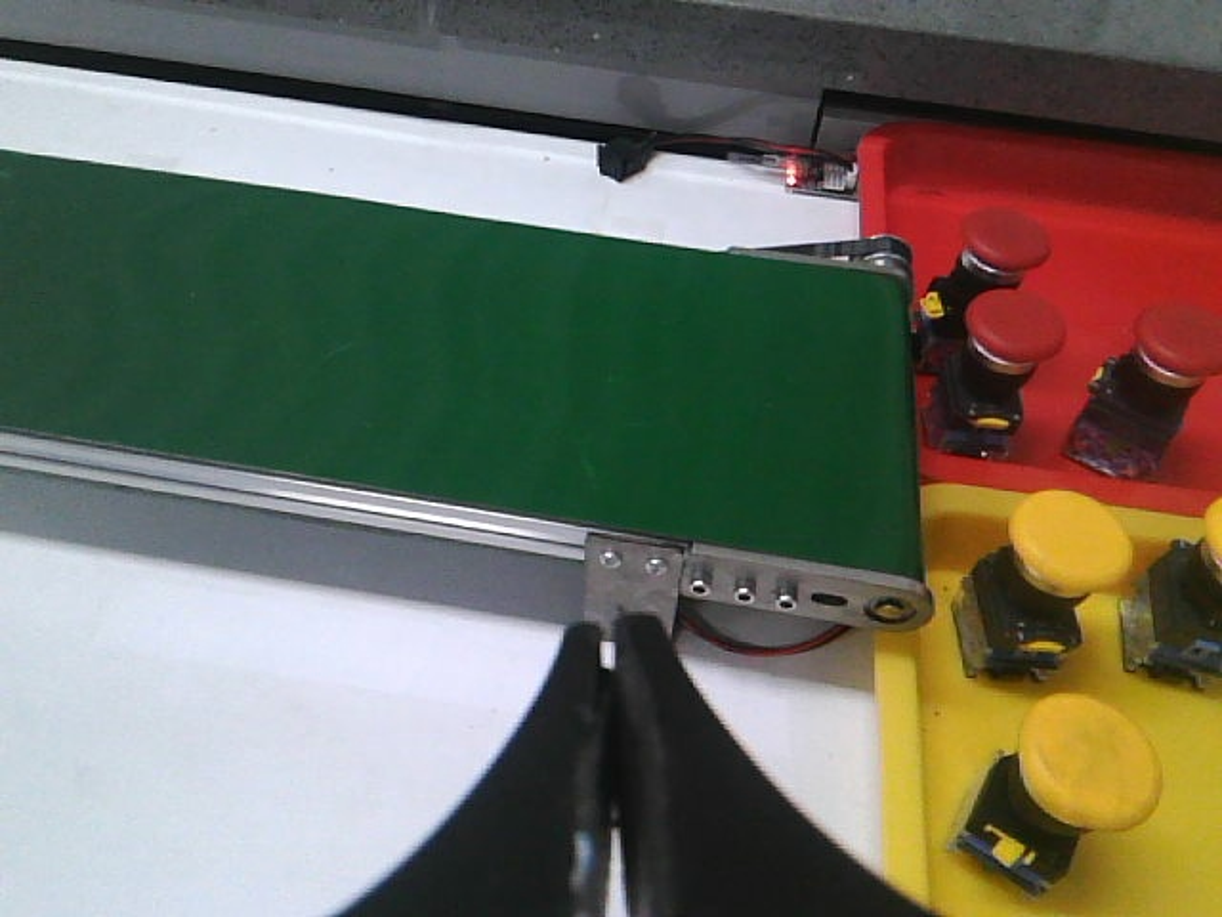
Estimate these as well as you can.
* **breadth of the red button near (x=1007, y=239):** 0.034 meters
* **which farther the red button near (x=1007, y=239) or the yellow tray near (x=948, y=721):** the red button
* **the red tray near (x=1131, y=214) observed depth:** 0.531 meters
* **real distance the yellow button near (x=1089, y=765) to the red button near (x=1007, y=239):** 0.228 meters
